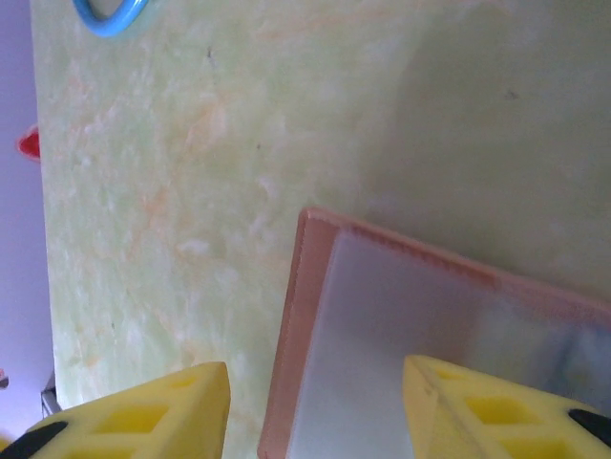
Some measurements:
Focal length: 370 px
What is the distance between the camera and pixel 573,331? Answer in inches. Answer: 3.2
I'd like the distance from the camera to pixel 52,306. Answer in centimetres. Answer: 40.6
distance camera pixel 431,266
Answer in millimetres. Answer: 100
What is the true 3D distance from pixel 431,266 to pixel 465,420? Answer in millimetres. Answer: 44
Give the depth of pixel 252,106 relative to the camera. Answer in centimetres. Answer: 14.7
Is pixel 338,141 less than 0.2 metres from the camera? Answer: Yes
